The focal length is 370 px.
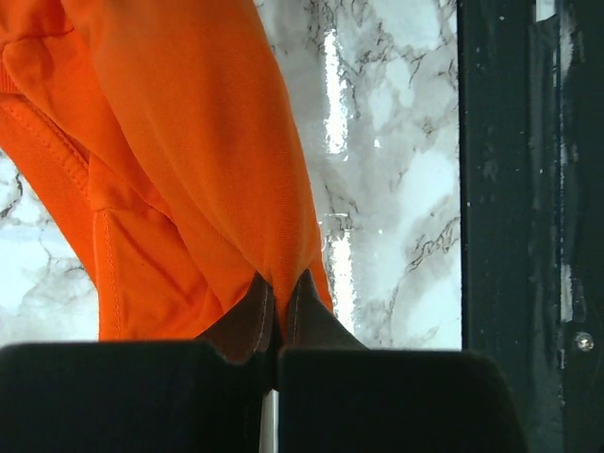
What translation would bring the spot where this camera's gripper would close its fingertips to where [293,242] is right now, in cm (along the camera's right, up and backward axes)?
(0.3, 1.5, 3.5)

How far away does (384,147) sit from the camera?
20.7cm

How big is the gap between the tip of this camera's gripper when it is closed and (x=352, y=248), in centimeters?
6.7

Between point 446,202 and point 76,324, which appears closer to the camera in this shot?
point 76,324

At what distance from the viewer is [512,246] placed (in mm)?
222

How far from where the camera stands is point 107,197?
0.174 m

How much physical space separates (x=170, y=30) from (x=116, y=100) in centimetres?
4.0

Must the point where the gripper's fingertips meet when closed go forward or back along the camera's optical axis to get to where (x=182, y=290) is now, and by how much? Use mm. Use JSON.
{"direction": "forward", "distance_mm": 32}

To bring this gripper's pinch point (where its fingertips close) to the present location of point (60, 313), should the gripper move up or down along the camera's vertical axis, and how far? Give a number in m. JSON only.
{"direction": "down", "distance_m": 0.023}

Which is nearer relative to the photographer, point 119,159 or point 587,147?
point 119,159

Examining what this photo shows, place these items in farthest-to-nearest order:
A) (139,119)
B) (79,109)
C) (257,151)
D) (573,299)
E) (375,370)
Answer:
(573,299) → (79,109) → (139,119) → (257,151) → (375,370)

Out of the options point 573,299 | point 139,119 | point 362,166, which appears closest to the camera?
point 139,119

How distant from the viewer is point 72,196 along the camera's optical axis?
0.178 m

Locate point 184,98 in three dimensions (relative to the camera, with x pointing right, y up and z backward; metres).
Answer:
(-0.039, 0.043, -0.120)

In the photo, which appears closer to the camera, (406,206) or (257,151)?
(257,151)

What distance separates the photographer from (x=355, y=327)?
209mm

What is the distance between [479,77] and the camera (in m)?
0.215

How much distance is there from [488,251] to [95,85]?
22.8 cm

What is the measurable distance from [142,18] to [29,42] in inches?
3.17

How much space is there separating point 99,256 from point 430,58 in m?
0.205

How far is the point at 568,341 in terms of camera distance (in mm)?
227

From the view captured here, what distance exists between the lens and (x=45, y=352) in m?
0.033

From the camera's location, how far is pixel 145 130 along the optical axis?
5.40 inches

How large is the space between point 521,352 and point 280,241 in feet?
0.633

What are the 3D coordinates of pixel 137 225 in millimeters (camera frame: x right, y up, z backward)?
(-81, 3, -177)

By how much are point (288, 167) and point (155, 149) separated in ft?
0.190

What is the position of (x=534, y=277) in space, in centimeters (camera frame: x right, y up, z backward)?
(14.1, -2.9, -22.5)
